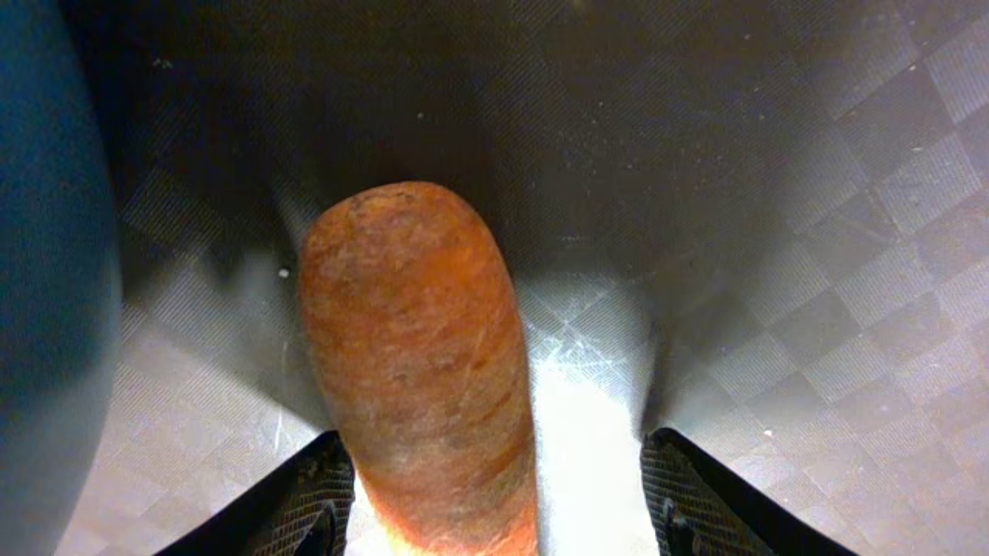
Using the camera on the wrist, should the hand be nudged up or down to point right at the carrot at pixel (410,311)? up
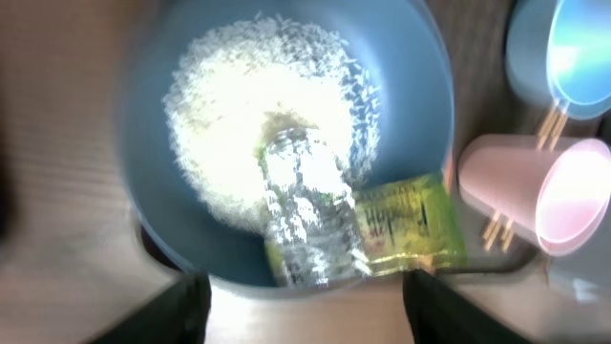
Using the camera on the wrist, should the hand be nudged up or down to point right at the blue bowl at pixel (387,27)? up
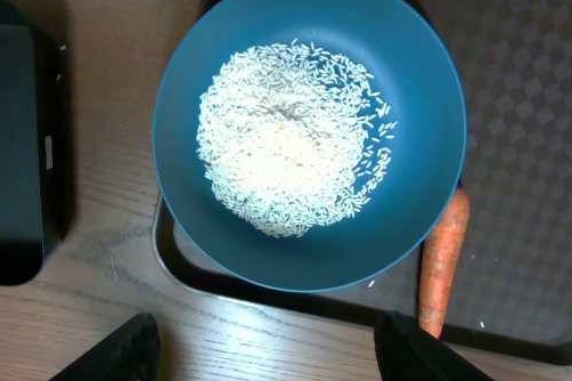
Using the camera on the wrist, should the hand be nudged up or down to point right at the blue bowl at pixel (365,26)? up
